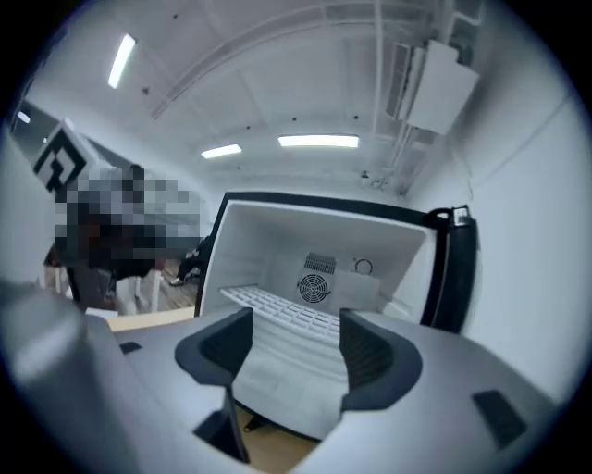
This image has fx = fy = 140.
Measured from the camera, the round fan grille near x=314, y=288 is thirty-seven centimetres away.
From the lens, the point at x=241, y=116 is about two hundred twelve centimetres away.
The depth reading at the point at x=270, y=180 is three hundred sixty-three centimetres.
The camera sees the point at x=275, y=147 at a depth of two hundred sixty-three centimetres.
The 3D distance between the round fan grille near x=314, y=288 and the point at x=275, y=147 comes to three hundred ten centimetres.
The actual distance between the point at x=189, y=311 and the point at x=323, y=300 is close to sixty-one centimetres.
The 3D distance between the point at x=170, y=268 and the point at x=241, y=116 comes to three hundred eighty centimetres.
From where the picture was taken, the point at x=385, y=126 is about one hundred fifty-seven centimetres away.
